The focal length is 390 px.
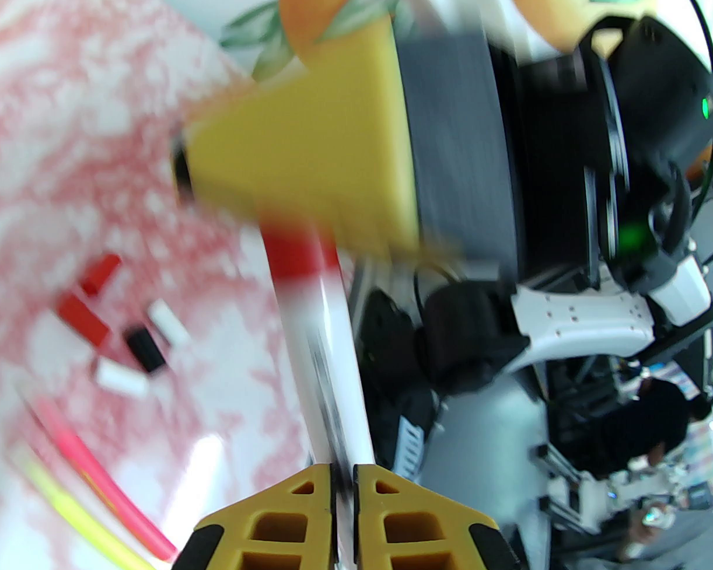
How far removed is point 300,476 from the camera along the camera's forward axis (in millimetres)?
80

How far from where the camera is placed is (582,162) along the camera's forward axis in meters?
0.08

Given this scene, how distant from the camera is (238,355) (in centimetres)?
28.1

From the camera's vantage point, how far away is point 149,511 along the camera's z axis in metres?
0.18

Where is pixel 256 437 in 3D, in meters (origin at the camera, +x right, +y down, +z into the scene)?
(-0.071, 0.109, 0.261)

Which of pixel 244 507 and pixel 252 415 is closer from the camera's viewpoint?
pixel 244 507

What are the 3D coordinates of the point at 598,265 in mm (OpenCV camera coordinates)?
(62, -5, 86)

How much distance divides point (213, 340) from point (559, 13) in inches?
21.36

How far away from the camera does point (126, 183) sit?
0.26 metres

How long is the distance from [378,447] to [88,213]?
307mm

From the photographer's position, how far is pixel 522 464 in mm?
580

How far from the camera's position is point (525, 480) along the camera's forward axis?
1.855ft

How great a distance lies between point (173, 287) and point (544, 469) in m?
0.74

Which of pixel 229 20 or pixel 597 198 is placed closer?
pixel 597 198

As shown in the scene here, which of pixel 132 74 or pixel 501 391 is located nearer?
pixel 132 74

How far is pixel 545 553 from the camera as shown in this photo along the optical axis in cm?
53.0

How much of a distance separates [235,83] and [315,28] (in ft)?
0.44

